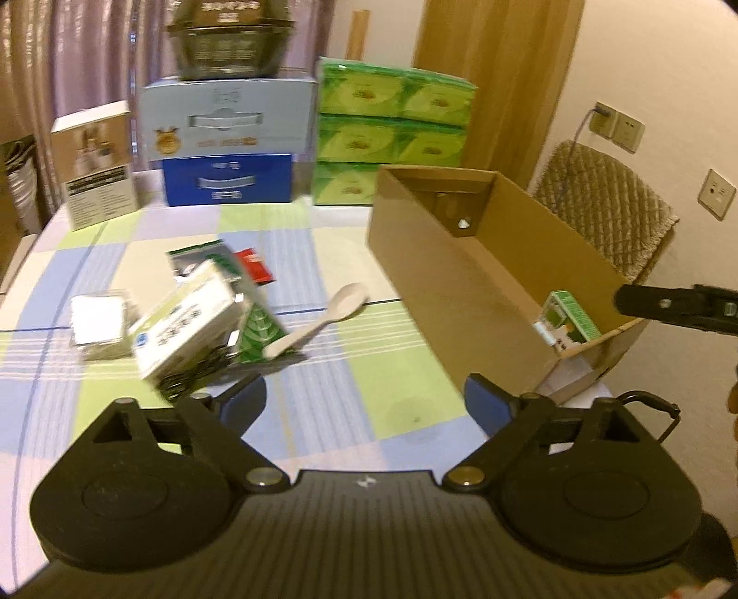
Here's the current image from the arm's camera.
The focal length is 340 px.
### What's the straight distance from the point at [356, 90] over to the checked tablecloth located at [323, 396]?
43.9 cm

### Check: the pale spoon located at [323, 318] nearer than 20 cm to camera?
No

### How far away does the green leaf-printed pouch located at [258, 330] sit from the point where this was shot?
32.9 cm

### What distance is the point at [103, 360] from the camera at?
28.6 cm

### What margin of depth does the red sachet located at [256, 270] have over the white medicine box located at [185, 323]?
12.9 cm

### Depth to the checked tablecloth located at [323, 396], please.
31.6 cm

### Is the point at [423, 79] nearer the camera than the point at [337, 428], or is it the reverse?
The point at [337, 428]

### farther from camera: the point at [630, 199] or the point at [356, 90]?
The point at [630, 199]

